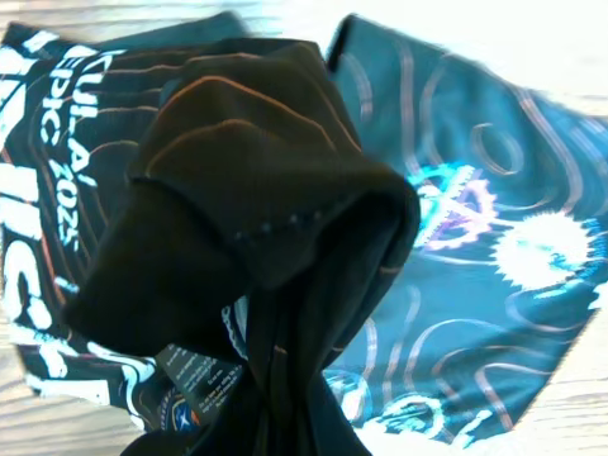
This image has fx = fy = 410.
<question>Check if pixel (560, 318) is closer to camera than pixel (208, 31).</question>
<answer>no</answer>
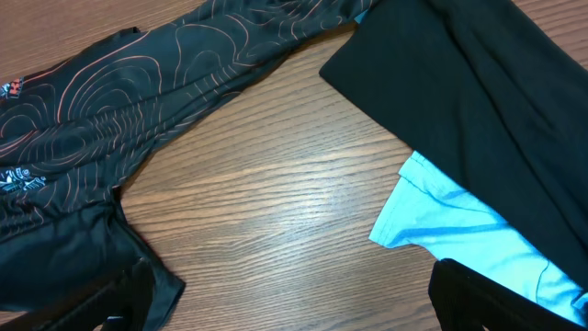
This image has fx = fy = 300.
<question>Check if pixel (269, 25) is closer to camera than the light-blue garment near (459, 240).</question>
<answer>no</answer>
